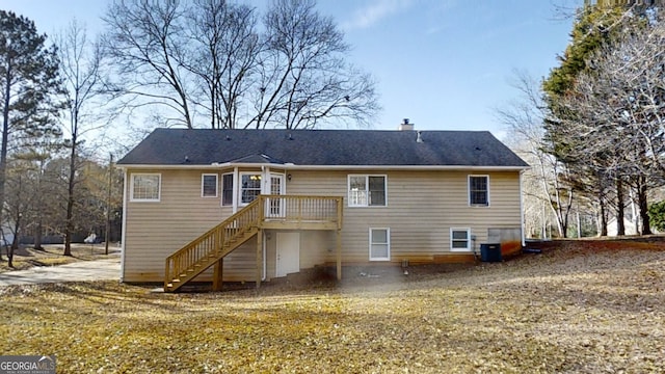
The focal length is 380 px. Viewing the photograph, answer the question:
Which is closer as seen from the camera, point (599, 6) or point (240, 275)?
point (599, 6)

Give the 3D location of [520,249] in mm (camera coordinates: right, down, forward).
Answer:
(6829, 2289, 13805)

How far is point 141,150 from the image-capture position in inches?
550

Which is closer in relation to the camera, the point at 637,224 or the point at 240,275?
the point at 240,275

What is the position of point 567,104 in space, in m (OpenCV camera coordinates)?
(10.60, -3.72, 17.08)

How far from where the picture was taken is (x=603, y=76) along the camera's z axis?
14.6 m

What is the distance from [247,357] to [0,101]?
21.8 m

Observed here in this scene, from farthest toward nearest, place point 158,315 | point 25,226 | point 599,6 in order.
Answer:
point 25,226, point 158,315, point 599,6

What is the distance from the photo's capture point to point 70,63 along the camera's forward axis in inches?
877

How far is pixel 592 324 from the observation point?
5.48 meters

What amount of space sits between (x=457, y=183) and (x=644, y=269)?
6064mm

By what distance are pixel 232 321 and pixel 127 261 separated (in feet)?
26.9

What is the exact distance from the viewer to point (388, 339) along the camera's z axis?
5320 millimetres

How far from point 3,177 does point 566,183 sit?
2884 centimetres

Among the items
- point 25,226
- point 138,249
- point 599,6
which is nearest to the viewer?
point 599,6

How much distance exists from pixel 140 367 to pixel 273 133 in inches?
479

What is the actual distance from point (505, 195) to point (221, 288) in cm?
1042

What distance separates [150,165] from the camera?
13023 mm

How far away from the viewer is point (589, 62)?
649 inches

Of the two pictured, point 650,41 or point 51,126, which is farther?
point 51,126

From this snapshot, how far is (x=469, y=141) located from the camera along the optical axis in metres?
15.4

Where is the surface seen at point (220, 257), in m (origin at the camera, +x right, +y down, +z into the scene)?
(-3.42, 2.15, 11.62)

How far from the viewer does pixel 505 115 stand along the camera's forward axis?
78.5 feet
